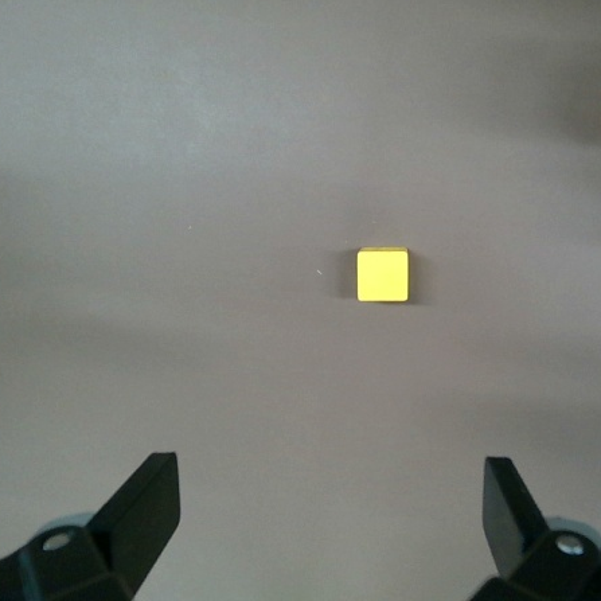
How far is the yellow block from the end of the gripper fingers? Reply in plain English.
The yellow block lies roughly 36.0 cm from the fingertips.
